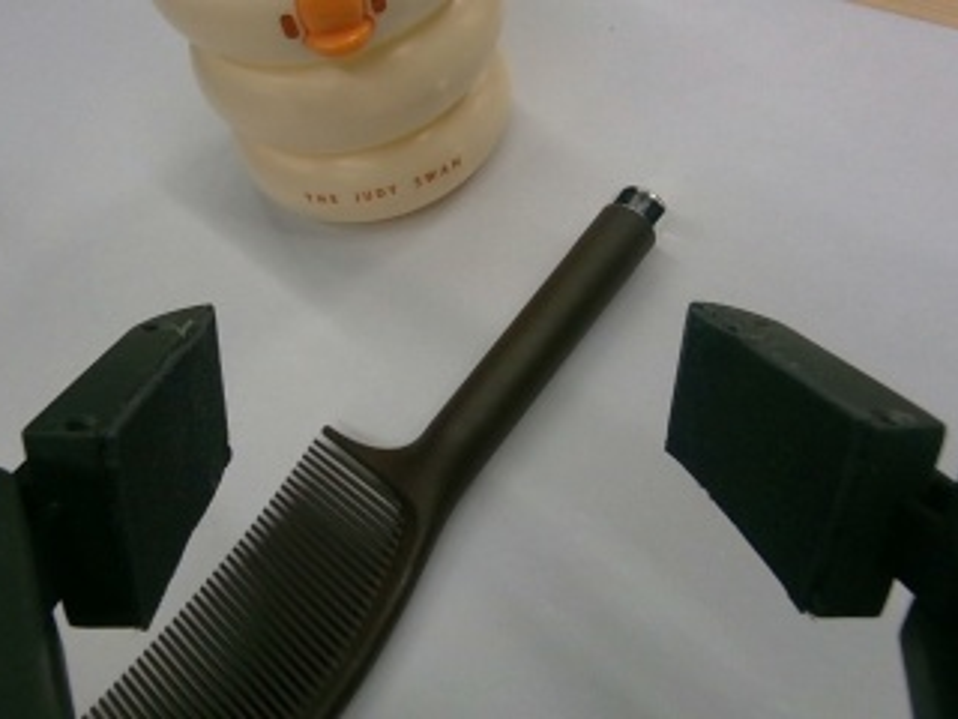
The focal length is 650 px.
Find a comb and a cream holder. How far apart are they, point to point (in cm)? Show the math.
Comb: pixel (264, 651), depth: about 16.5 cm
Cream holder: pixel (357, 85), depth: about 18.1 cm
Gap across the image: about 15.2 cm
Depth gap = 18.1 - 16.5 = 1.6 cm
Total distance = sqrt(gap across the image^2 + depth gap^2) = sqrt(15.2^2 + 1.6^2) = 15.3 cm
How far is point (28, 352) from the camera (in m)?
0.234
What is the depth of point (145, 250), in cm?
24.8
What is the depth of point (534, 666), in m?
0.154
